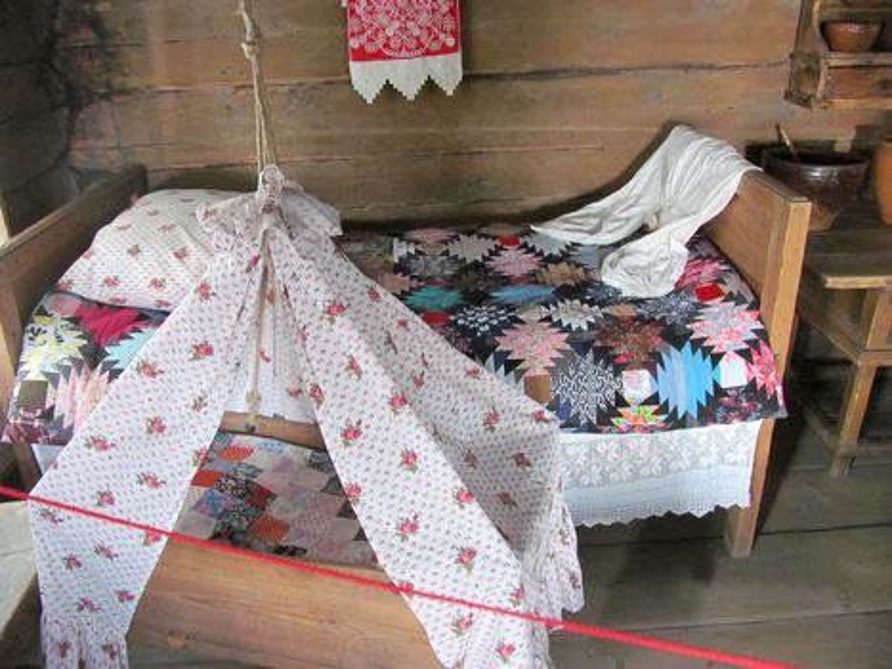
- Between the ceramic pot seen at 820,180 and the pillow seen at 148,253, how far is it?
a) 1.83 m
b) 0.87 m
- a
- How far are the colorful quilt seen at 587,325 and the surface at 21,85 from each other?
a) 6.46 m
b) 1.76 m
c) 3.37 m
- b
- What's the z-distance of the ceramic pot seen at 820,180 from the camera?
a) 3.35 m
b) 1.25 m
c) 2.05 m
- a
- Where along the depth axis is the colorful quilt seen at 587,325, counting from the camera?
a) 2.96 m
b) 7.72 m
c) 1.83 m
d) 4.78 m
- a
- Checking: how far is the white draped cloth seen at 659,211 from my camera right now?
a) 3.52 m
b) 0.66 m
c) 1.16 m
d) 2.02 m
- a
